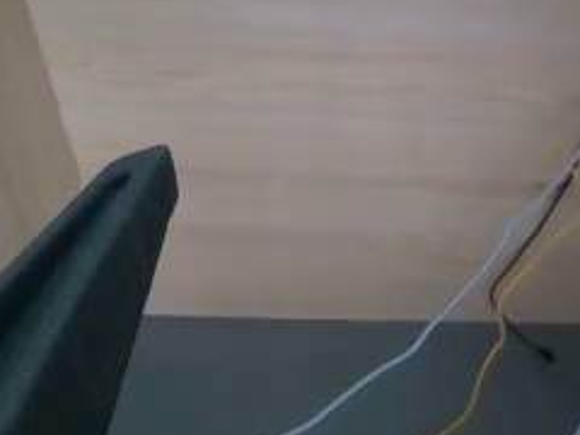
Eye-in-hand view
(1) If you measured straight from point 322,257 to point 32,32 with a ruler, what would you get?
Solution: ~0.491 meters
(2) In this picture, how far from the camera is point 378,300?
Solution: That's 1.275 meters.
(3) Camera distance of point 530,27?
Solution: Roughly 0.890 meters from the viewpoint.
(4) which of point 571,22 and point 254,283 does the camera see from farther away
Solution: The farther one is point 254,283.
